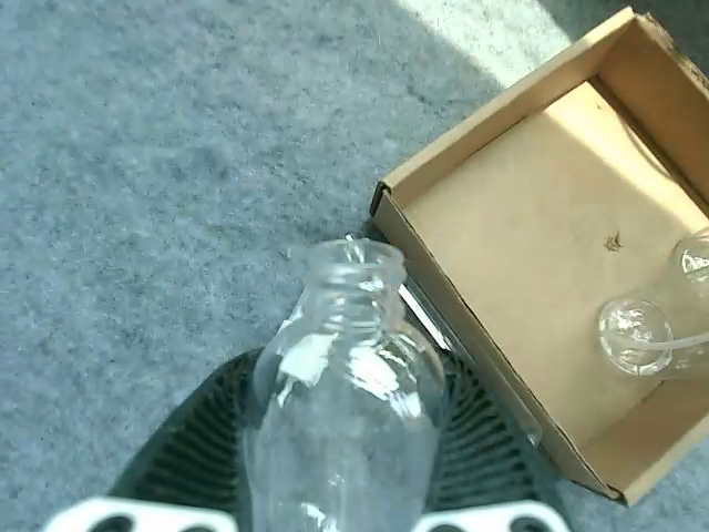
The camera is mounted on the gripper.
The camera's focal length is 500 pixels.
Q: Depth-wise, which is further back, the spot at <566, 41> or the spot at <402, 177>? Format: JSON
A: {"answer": "spot at <566, 41>"}
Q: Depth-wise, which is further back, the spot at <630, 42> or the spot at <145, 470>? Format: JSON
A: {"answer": "spot at <630, 42>"}
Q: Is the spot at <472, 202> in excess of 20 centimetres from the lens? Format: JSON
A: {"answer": true}
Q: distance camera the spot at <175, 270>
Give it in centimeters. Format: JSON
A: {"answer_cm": 22.4}
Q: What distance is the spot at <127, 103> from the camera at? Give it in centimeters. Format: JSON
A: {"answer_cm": 24.0}
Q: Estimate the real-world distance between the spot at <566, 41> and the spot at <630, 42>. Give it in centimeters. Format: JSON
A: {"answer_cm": 4.1}
